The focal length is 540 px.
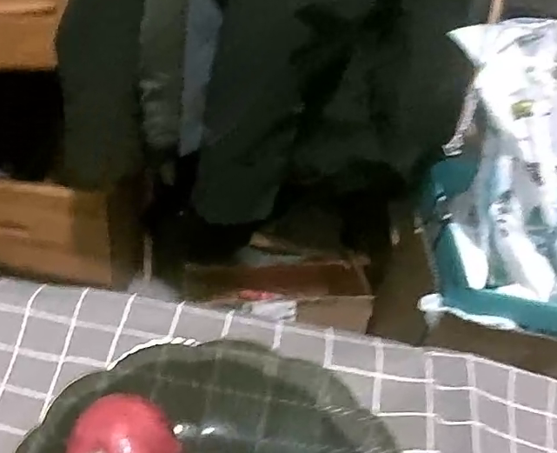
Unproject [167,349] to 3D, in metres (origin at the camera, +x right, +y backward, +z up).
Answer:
(-0.078, -0.361, -0.085)

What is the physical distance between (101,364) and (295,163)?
0.420 m

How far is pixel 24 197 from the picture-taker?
2.670 feet

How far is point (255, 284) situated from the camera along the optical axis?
84.5cm

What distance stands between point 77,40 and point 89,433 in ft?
1.565

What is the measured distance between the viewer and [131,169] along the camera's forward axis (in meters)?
0.653

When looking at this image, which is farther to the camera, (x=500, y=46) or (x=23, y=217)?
(x=23, y=217)

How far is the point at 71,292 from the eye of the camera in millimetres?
417

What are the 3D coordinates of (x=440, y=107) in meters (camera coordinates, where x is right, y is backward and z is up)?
(0.191, -0.613, 0.149)

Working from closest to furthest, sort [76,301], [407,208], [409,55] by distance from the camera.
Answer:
[76,301] → [409,55] → [407,208]

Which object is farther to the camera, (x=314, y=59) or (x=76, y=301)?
(x=314, y=59)

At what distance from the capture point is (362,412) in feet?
1.067

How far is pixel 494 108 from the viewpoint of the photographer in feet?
1.741

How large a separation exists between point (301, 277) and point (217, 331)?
456 mm

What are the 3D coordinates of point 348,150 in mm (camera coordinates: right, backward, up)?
(88, -681, 99)

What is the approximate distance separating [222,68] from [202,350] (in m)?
0.312

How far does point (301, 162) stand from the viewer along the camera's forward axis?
28.02 inches

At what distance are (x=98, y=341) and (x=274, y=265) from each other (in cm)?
49.1

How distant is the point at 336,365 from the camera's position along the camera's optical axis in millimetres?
397

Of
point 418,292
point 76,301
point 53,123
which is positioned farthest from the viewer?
point 53,123

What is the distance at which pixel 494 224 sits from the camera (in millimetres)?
619

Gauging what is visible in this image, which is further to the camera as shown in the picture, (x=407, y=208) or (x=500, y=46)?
(x=407, y=208)

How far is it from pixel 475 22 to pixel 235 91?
434mm
